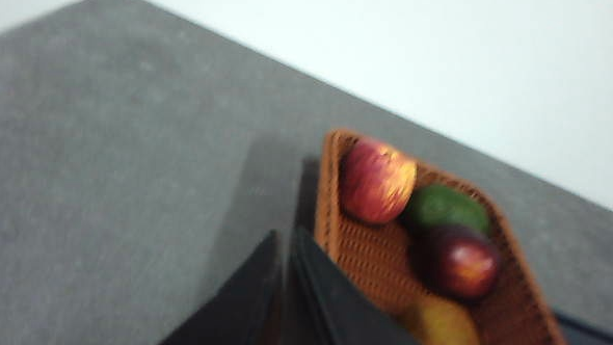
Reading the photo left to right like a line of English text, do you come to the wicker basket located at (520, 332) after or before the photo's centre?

after

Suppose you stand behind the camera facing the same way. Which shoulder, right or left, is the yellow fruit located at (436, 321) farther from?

left

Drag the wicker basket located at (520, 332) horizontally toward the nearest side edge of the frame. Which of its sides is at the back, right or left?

left

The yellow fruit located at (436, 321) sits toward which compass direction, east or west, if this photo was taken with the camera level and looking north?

east

